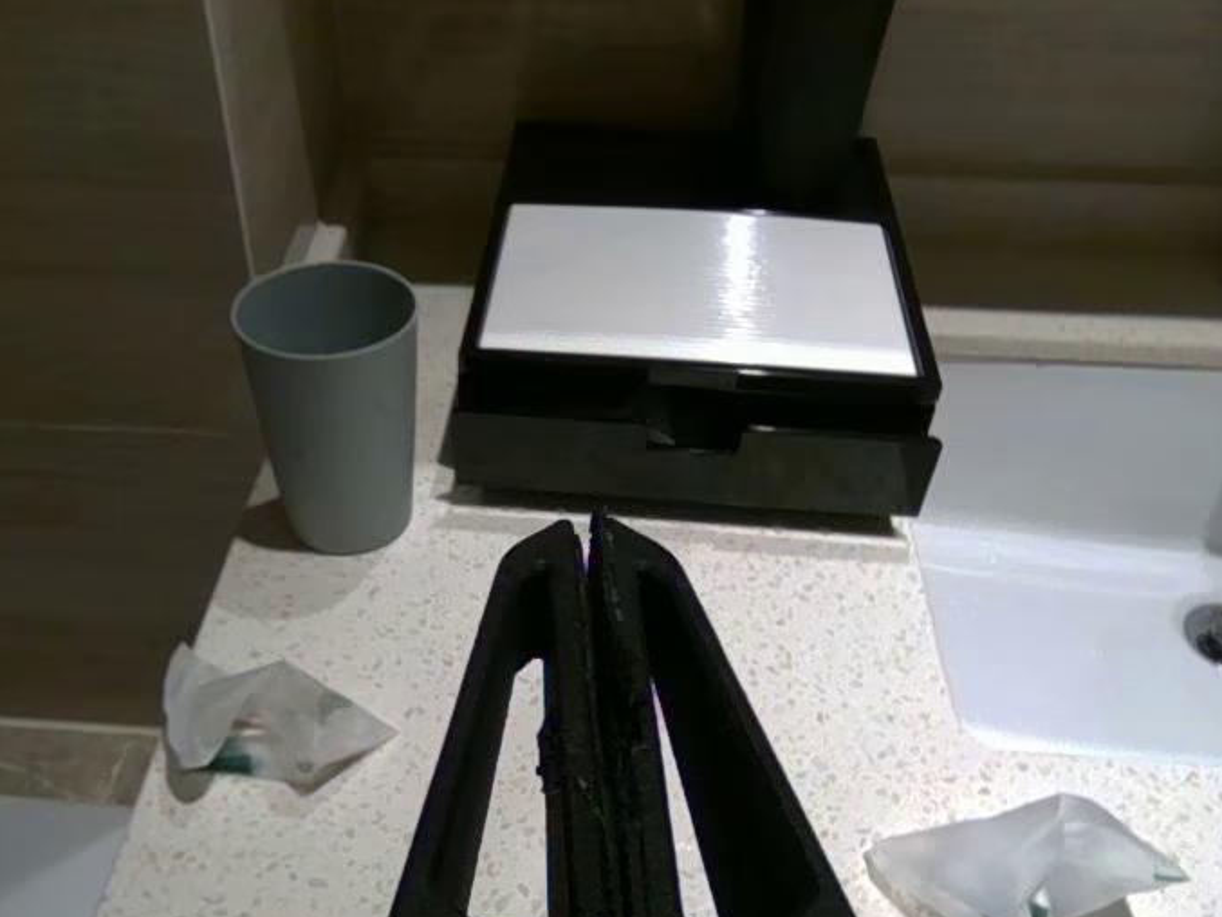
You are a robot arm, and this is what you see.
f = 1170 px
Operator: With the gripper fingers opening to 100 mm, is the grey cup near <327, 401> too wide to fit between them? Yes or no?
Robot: no
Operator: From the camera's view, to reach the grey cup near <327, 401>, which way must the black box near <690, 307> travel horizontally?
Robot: left
